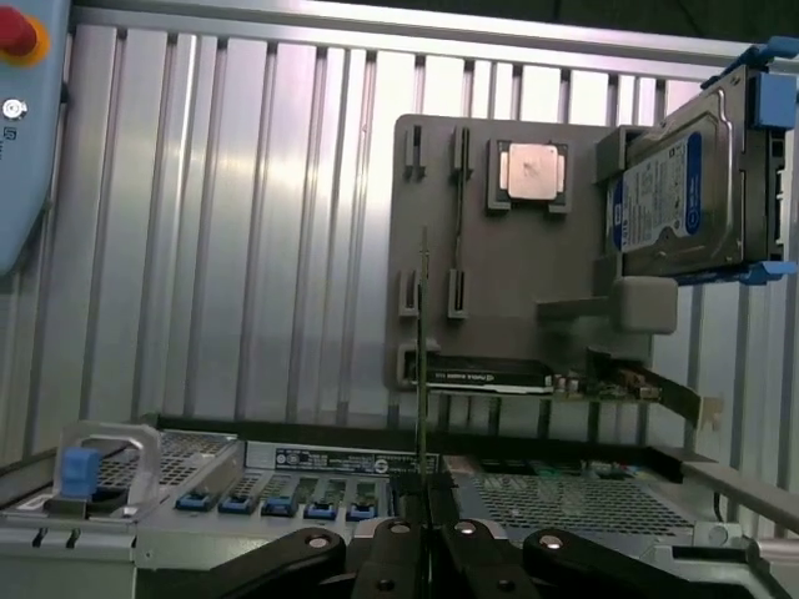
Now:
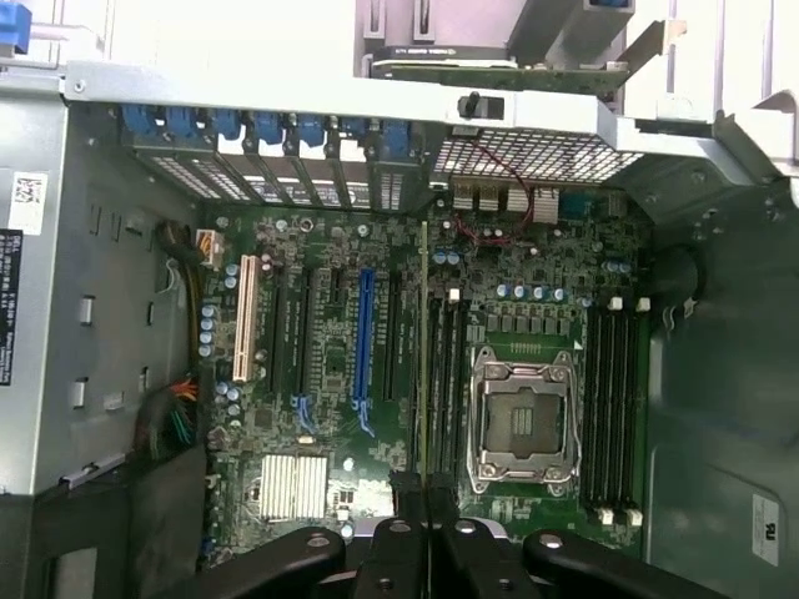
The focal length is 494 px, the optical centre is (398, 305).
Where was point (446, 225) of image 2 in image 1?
hidden
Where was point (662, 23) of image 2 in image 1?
[697, 397]
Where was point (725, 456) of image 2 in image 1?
out of view
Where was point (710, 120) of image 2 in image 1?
[743, 546]
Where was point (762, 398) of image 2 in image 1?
out of view
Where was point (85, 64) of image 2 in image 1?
[153, 534]
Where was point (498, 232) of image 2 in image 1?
hidden
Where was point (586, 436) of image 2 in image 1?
out of view
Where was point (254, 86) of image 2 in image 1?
hidden
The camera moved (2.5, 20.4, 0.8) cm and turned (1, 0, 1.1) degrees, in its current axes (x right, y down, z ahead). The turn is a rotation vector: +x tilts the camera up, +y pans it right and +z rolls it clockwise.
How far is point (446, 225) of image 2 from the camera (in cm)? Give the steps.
In image 1: hidden, so can't triangulate
Estimated depth ≈ 34.2 cm
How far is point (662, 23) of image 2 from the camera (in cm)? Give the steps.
In image 1: (697, 397)
Lens distortion: small
With the camera's turn undone = (697, 397) rotated by (-1, 0, -1.1) degrees = (700, 400)
Disparity in y = 400 - 23 = 377 px
Pixels from centre = 400 - 305 = 95 px
Depth = (focal length × move down - pixels from centre × move ahead) / disparity = (494 × 20.4 - 95 × 0.8) / 377 = (10077.6 - 76) / 377 = 10001.6 / 377 = 26.5 cm
